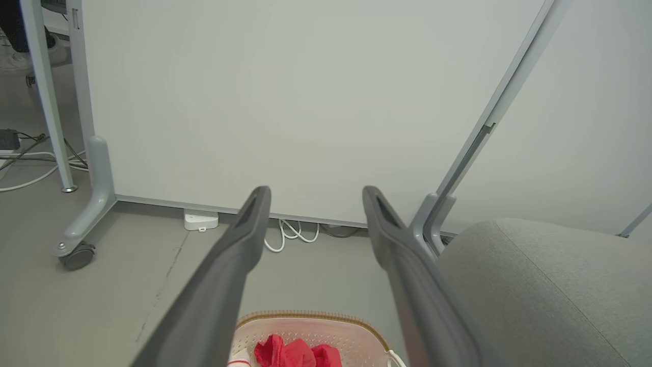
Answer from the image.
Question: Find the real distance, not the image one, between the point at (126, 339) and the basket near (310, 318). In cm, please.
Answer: 36.1

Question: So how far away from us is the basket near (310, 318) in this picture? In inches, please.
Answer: 17.5

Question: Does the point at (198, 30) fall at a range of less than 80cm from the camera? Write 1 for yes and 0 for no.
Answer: 1

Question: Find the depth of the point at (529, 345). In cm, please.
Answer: 39.4

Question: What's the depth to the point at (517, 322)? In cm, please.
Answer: 42.3

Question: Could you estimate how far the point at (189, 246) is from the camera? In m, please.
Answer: 0.673

